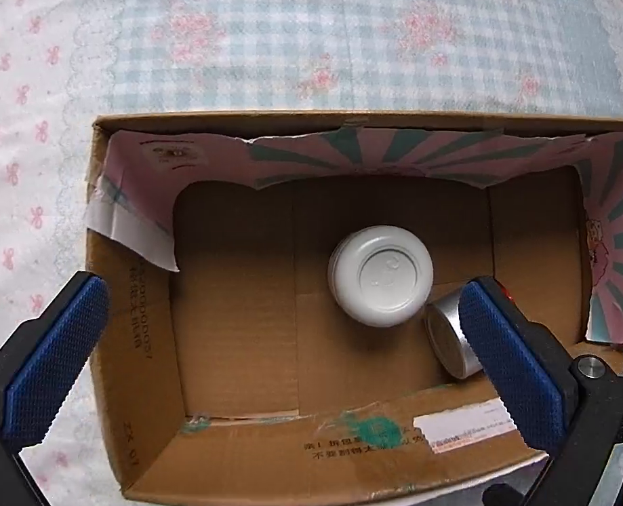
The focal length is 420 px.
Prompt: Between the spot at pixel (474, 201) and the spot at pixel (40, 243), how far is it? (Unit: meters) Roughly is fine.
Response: It comes to 0.29 metres.

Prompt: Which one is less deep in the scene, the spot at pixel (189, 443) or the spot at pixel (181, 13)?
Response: the spot at pixel (189, 443)

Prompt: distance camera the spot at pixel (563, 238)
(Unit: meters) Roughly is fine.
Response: Approximately 0.27 metres.

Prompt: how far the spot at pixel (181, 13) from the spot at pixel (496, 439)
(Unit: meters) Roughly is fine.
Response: approx 0.33 metres

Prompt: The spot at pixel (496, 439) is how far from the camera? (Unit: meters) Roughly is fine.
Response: I'd estimate 0.19 metres.

